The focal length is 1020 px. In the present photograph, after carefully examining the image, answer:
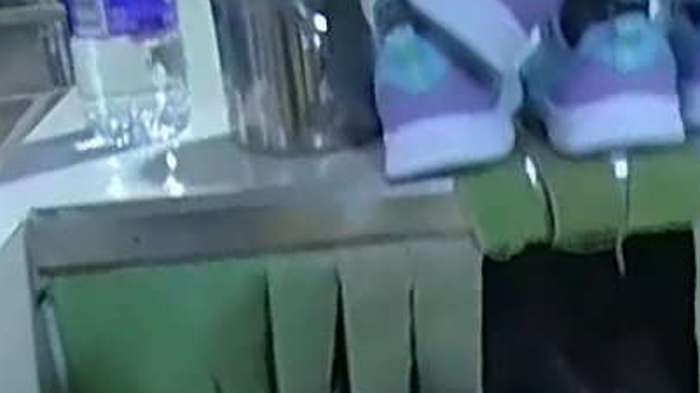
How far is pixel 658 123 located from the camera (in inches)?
18.66

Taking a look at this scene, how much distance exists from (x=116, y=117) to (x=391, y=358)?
21.3 cm

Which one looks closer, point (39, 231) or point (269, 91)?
point (39, 231)

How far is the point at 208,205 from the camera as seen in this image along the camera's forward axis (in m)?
0.500

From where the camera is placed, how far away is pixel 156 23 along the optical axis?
1.862 ft

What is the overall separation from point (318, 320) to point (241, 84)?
0.133m

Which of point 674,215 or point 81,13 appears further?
point 81,13

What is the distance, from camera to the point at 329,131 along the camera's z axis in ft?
1.720

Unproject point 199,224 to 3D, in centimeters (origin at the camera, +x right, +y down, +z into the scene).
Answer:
(-7.4, 1.4, 50.7)

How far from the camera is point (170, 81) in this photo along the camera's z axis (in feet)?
1.963

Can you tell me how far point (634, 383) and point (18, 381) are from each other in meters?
0.401

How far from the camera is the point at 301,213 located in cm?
54.2

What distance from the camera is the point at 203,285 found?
0.496 metres

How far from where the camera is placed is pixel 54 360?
0.495 meters

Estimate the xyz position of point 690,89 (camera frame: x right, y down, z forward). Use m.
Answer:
(0.167, -0.052, 0.498)

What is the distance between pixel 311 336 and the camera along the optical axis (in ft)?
1.675

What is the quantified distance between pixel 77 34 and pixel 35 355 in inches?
7.25

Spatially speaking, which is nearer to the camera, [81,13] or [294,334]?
[294,334]

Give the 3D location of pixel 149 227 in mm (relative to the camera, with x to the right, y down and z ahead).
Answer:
(-95, 15, 485)

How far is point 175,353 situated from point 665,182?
25.5 centimetres

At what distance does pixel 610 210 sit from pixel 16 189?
0.290 metres
